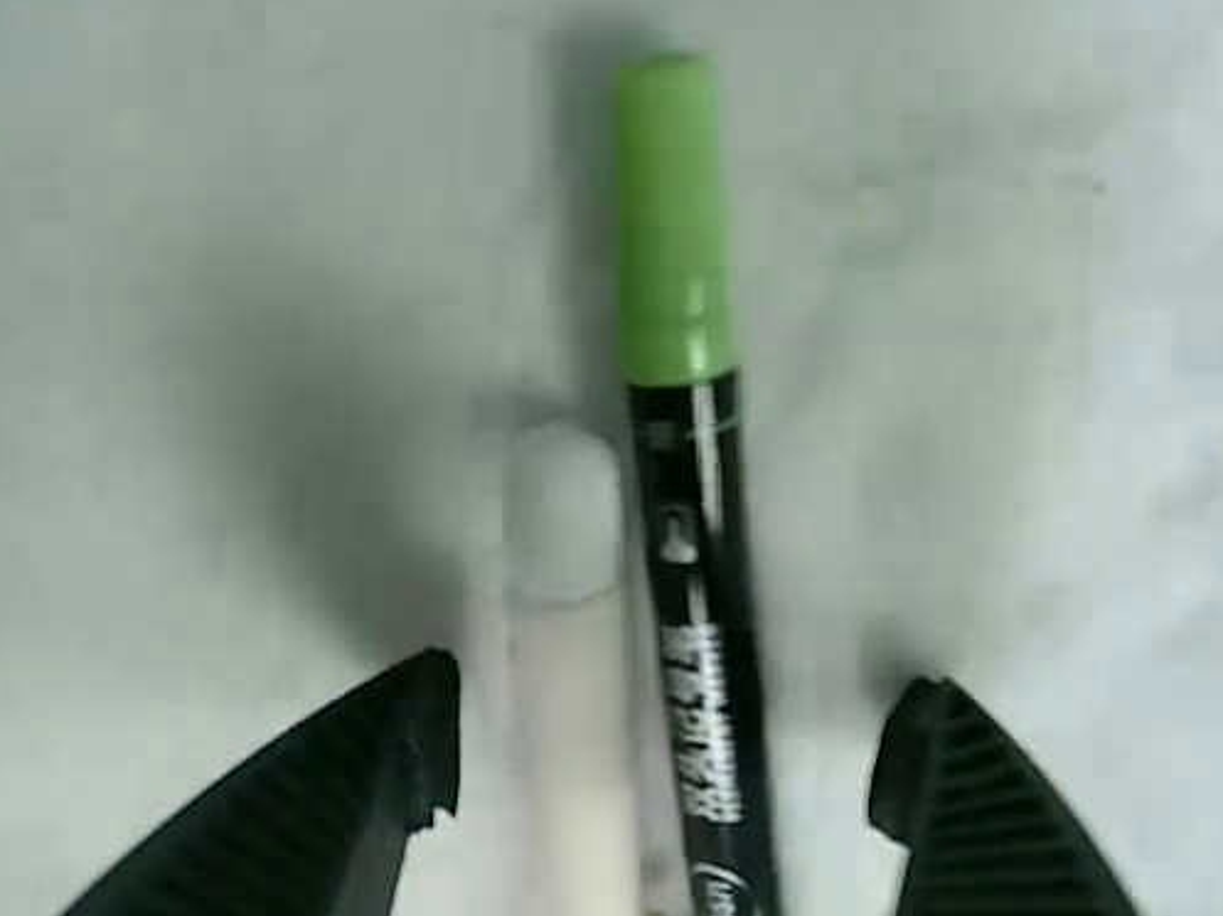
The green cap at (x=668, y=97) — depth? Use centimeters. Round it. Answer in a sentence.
The distance from the camera to the green cap at (x=668, y=97) is 11 cm.
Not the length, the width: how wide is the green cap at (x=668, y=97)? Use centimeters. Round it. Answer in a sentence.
The green cap at (x=668, y=97) measures 1 cm across.
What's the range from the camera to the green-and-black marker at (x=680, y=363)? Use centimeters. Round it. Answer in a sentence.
The green-and-black marker at (x=680, y=363) lies at roughly 12 cm from the camera.
